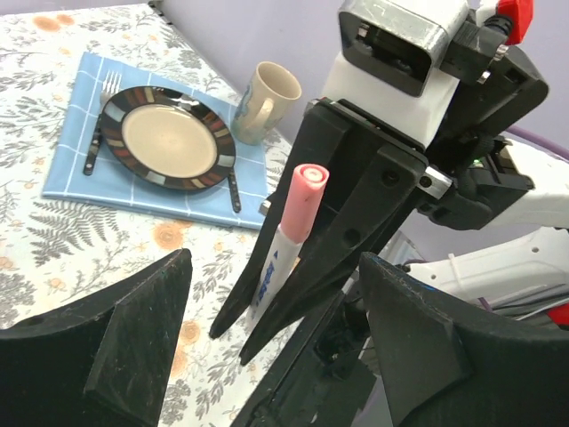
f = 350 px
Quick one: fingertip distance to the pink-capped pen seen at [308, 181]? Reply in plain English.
From the fingertips, the distance to the pink-capped pen seen at [308, 181] comes to 4.5 centimeters.
